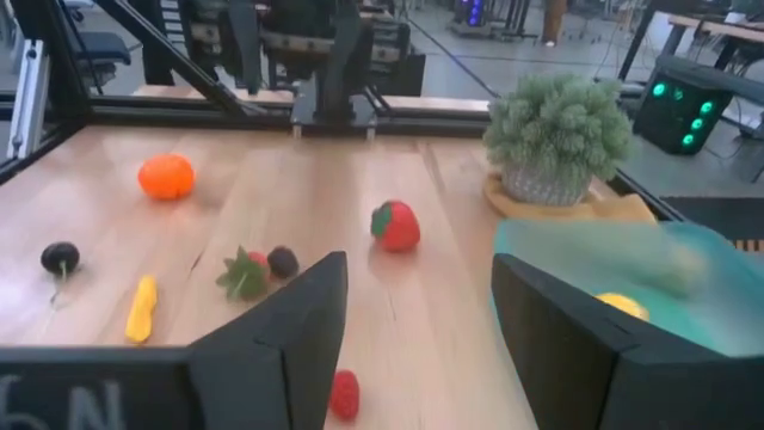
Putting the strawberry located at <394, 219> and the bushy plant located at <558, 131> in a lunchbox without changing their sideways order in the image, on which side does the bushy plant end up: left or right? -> right
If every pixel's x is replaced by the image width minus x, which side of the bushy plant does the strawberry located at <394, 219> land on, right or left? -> right
